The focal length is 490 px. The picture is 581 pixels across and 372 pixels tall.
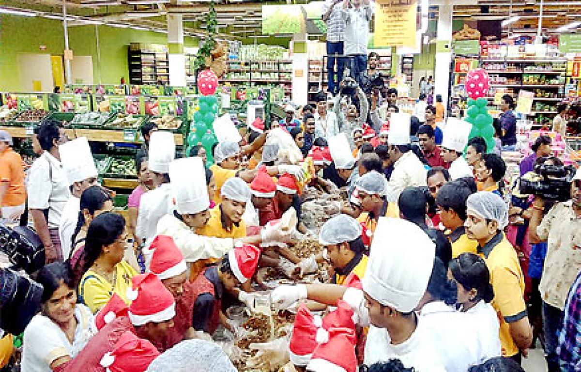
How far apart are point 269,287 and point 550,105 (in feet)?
40.5

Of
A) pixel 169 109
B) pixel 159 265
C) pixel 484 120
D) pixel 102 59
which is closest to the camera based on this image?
pixel 159 265

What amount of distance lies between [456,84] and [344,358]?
11.1 meters

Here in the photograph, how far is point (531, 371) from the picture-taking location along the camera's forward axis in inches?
132

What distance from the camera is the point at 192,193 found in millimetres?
2883

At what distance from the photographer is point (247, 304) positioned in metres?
2.82

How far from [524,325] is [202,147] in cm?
346

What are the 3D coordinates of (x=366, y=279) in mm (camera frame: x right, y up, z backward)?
(260, -320, -1675)

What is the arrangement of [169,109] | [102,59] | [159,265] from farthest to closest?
[102,59]
[169,109]
[159,265]

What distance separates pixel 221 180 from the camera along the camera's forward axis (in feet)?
13.6

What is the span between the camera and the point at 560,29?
69.5 feet

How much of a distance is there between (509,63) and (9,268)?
1358 centimetres

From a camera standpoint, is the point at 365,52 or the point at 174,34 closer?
the point at 365,52

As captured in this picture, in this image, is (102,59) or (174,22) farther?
(102,59)

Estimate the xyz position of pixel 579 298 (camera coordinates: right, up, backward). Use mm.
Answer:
(1171, -457, -1989)

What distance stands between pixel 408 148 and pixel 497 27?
16666 mm

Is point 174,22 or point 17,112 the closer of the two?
point 17,112

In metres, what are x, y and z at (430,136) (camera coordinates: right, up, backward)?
(1.51, 0.54, -5.29)

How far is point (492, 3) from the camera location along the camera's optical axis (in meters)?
14.2

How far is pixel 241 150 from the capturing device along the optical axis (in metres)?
5.89

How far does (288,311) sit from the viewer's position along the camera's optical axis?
2787mm

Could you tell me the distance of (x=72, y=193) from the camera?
4.03m

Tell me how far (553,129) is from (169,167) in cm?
776
